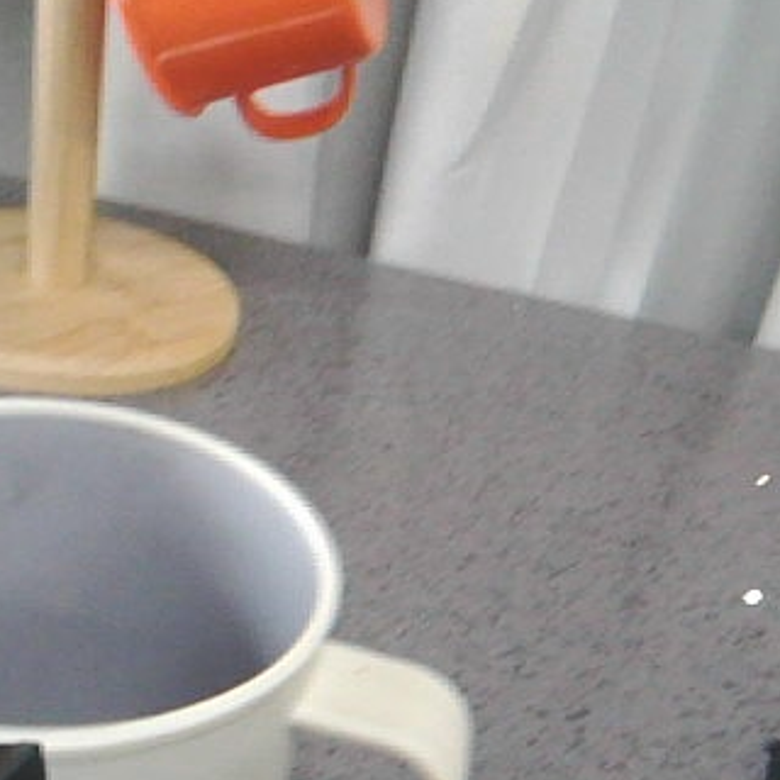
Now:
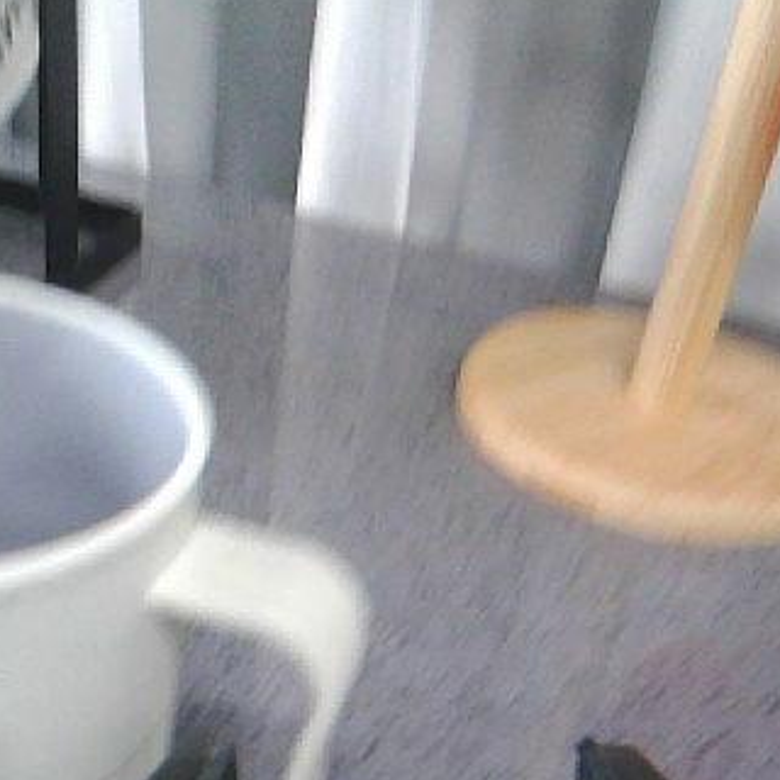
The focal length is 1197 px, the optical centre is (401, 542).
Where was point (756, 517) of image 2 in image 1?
[102, 371]
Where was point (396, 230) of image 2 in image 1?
out of view
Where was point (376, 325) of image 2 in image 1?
out of view
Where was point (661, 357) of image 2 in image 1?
[39, 238]
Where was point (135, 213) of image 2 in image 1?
out of view
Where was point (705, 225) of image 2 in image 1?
[42, 114]
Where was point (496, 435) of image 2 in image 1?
out of view
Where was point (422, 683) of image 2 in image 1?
out of view
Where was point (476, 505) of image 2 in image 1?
out of view
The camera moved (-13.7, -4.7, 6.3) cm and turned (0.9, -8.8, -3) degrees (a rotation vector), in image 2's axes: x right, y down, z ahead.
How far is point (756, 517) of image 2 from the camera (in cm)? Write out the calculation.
Same point in image 1: (102, 371)
Lens distortion: small
Without the rotation = (102, 371) rotated by (-0.9, 8.8, 3) degrees = (300, 384)
Disparity in x = 300 - 756 = -456 px
Pixels from centre = 300 - 401 = -101 px
Depth = (focal length * move right - pixels from centre * move ahead) / disparity = (1197 * (-13.7) - (-101) * 6.3) / (-456) = (-16398.9 - (-636.3)) / (-456) = -15762.6 / (-456) = 34.6 cm
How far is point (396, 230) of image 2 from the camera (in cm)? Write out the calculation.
Same point in image 1: out of view, so can't triangulate
Depth ~ 51.9 cm
